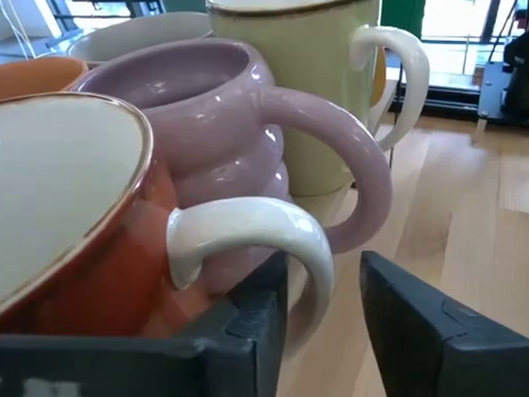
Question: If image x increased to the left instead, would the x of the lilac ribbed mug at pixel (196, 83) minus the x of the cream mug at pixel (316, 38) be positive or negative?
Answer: positive

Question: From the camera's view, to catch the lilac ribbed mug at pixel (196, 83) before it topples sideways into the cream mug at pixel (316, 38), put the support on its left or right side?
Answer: right

